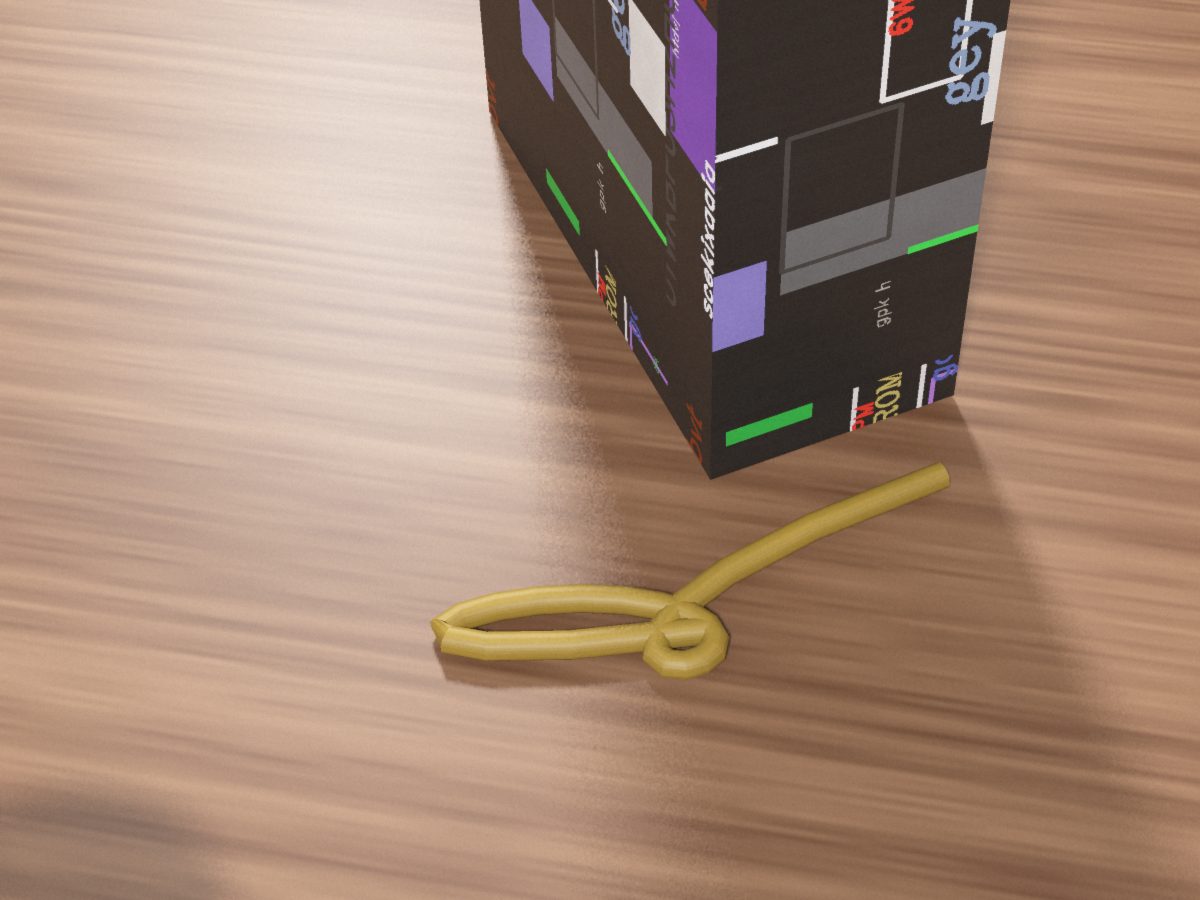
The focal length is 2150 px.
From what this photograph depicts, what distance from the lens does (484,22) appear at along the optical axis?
0.56 meters

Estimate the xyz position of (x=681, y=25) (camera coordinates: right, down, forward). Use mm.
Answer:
(16, -82, 414)

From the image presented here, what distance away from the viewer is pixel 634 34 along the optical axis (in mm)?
442

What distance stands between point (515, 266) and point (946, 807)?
0.604 ft

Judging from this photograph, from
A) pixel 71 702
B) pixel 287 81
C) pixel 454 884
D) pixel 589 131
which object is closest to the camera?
pixel 454 884

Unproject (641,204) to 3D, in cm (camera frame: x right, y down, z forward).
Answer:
(0.9, -5.4, 47.6)

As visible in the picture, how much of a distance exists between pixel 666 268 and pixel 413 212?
0.11 meters

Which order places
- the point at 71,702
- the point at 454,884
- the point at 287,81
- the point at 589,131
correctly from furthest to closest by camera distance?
the point at 287,81, the point at 589,131, the point at 71,702, the point at 454,884

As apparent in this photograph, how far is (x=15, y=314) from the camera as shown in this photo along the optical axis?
537 millimetres

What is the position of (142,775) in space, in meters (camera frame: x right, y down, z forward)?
(-0.095, 0.068, 0.448)

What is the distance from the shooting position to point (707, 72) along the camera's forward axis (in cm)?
40.8

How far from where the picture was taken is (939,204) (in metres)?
0.46

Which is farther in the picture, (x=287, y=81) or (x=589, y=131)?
(x=287, y=81)

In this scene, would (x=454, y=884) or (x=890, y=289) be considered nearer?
(x=454, y=884)

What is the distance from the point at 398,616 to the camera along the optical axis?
47.3 centimetres

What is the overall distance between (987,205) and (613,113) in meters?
0.12

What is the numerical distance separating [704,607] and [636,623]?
0.02 metres

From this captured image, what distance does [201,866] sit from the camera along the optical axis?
0.43 metres

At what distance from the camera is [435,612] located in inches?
18.62

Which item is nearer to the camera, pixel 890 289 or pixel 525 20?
pixel 890 289

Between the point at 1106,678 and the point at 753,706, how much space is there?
2.97 inches

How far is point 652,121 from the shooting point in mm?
450

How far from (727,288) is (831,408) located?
57 mm
